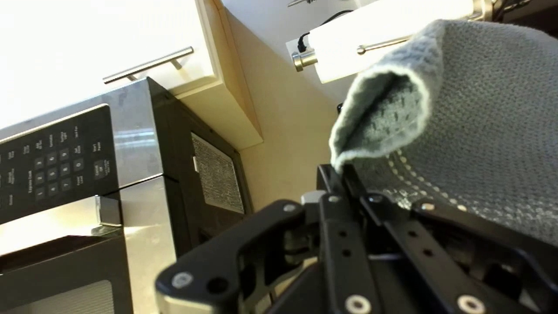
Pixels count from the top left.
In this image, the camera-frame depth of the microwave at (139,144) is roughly 0.413m.
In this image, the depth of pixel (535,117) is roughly 0.150m.
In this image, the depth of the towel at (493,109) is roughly 0.151m.
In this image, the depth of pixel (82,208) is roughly 0.353m.
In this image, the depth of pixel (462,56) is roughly 0.150m.
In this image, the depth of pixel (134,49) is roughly 0.541m.
